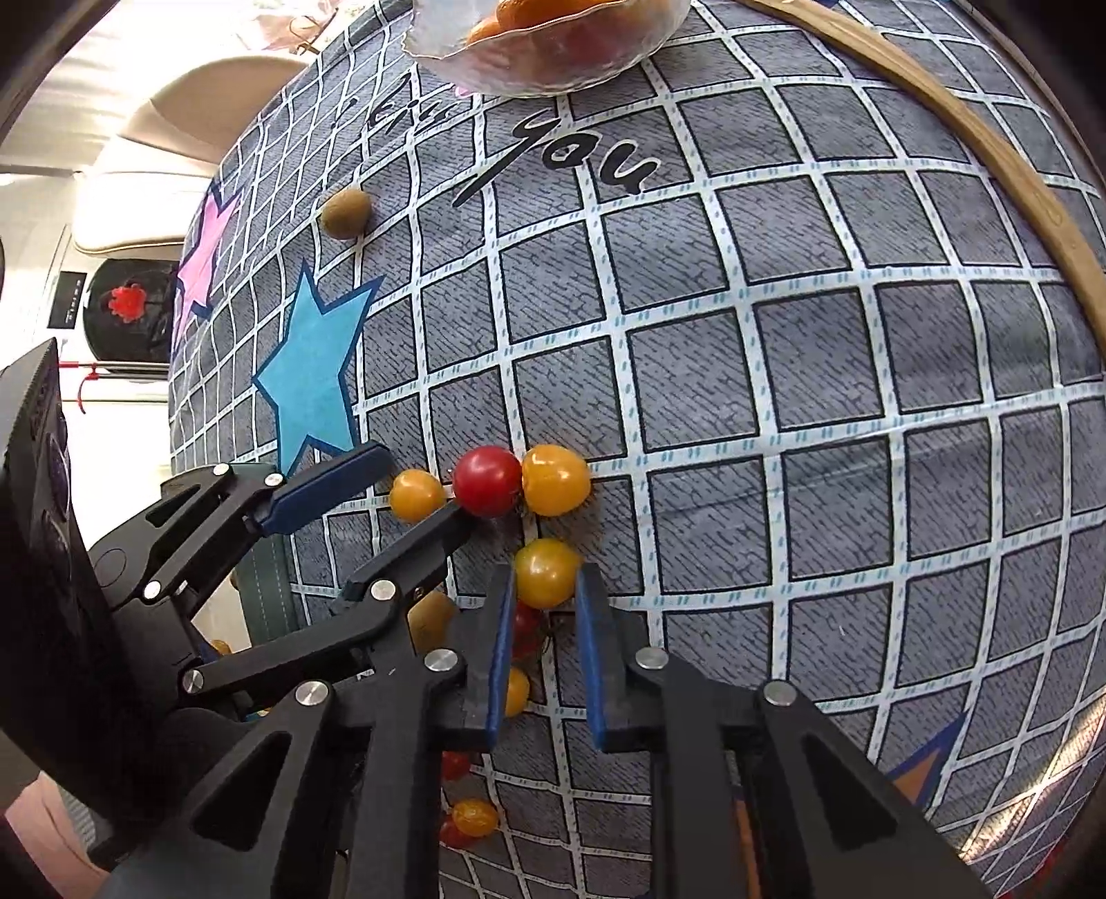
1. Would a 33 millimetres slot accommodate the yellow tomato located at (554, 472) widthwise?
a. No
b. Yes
b.
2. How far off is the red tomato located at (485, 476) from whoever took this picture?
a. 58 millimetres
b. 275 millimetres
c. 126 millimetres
c.
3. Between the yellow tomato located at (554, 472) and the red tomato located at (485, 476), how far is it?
22 millimetres.
